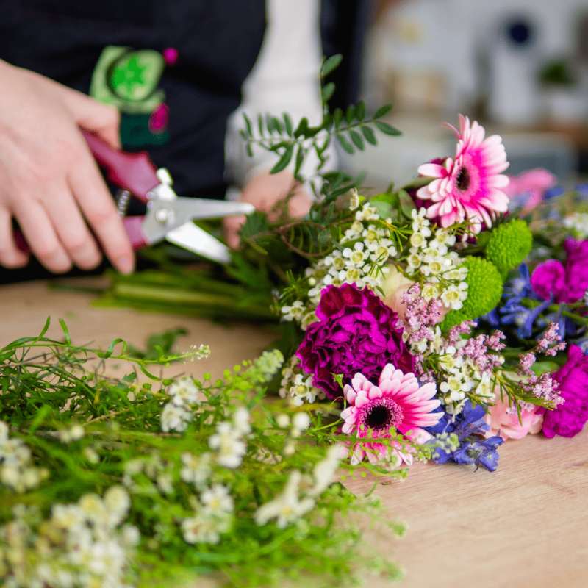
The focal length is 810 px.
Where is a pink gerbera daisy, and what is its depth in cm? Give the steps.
Location: (468, 179)
Endpoints: (446, 226), (483, 128)
Span in pixels = sqrt((483 - 446)^2 + (226 - 128)^2) = 105 px
True span ≈ 6.1 cm
Distance from the camera = focal length * true span / span in pixels = 810 * 6.1 / 105 = 47.1 cm
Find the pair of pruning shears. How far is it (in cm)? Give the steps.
Location: (161, 204)
Endpoints: (84, 136), (229, 253)
Span in pixels = sqrt((229 - 84)^2 + (253 - 136)^2) = 186 px
True span ≈ 14.6 cm
Distance from the camera = focal length * true span / span in pixels = 810 * 14.6 / 186 = 63.6 cm
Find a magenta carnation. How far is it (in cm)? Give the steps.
Location: (352, 338)
Endpoints: (300, 359), (396, 320)
Span in pixels = sqrt((396 - 300)^2 + (359 - 320)^2) = 104 px
True span ≈ 5.7 cm
Distance from the camera = focal length * true span / span in pixels = 810 * 5.7 / 104 = 44.4 cm
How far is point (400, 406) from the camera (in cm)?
44.1
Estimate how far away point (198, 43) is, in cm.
74.6
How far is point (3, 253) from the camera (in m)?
0.615
